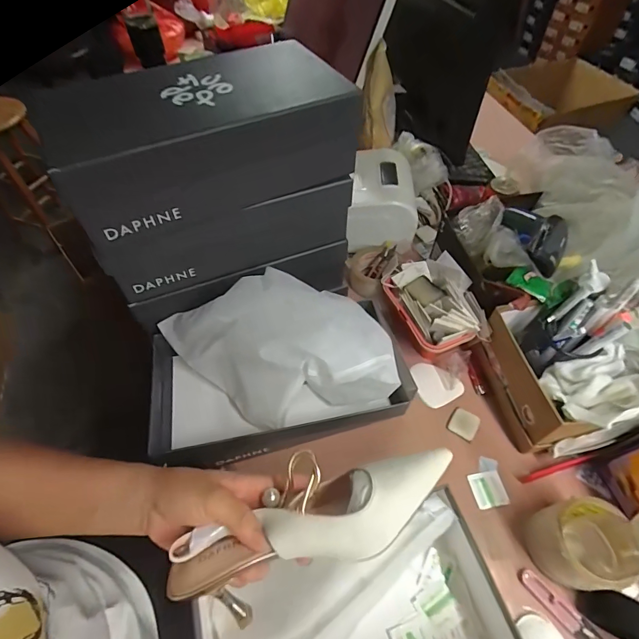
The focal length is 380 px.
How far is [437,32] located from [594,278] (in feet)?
2.66

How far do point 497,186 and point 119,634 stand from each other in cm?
85.7

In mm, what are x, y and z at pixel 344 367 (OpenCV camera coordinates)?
(25, 48, 384)

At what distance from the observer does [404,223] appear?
70.5 centimetres

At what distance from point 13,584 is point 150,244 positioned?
0.29 m

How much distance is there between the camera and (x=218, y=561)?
0.29 m

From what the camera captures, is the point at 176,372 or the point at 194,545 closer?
the point at 194,545

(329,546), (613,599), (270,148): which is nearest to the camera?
(329,546)

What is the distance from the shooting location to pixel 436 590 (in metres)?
0.45

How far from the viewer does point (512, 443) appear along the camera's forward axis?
552mm

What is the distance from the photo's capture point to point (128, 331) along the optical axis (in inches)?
62.18

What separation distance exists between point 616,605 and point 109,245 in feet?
2.20

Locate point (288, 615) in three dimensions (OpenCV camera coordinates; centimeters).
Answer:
(-3.2, 30.2, 39.0)

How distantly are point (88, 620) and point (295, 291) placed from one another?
348mm

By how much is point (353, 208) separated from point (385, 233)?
3.66 inches

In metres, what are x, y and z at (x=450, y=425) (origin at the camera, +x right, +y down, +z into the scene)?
(0.195, 0.158, 0.570)

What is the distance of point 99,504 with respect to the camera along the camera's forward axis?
314mm

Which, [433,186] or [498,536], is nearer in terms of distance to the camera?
[498,536]

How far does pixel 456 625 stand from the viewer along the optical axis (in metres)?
0.43

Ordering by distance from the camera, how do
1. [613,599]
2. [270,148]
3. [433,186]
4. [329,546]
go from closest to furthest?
[329,546]
[270,148]
[613,599]
[433,186]

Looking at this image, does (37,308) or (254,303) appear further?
(37,308)

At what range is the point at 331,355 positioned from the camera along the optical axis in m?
0.39

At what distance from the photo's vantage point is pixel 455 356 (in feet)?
2.02
